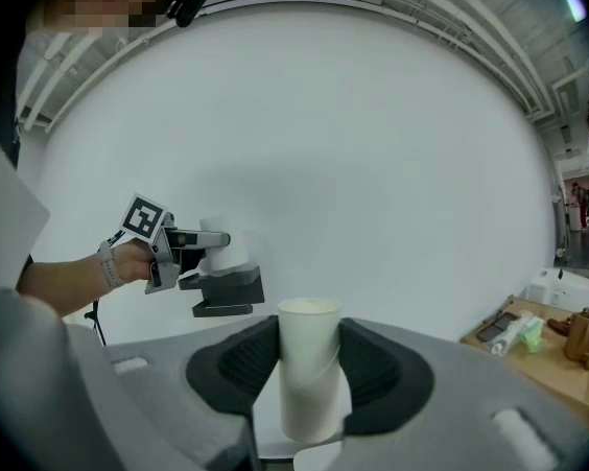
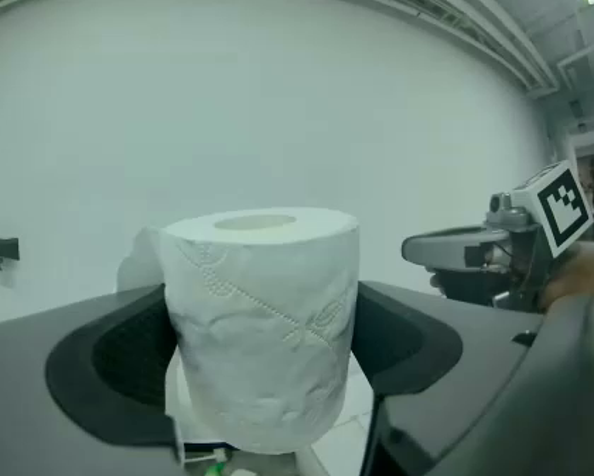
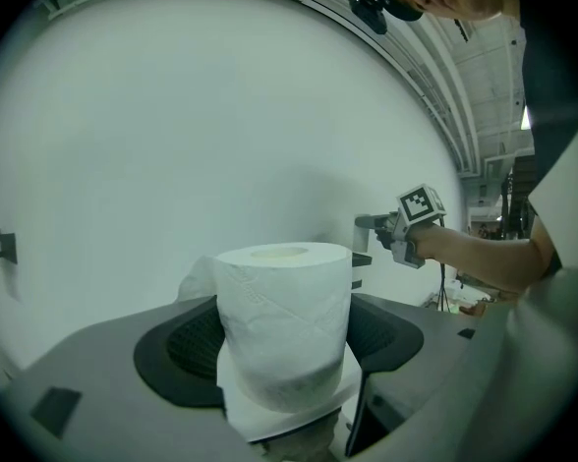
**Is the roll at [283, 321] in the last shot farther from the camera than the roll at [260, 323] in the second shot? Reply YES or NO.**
NO

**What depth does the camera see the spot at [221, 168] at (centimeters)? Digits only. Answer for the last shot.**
29.5

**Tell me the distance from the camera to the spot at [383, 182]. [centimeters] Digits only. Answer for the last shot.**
54.9

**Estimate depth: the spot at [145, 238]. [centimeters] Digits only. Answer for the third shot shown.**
23.3

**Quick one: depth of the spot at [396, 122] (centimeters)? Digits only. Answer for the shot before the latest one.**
102.6

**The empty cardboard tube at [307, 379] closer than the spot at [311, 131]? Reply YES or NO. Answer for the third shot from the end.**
YES

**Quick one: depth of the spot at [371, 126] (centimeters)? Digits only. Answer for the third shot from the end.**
40.1

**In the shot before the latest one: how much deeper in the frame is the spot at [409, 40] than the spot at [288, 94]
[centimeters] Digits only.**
26.3

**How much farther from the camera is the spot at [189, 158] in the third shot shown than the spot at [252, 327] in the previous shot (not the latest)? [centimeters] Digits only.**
18.8

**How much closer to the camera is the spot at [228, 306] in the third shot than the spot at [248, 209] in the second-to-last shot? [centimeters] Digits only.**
72.9

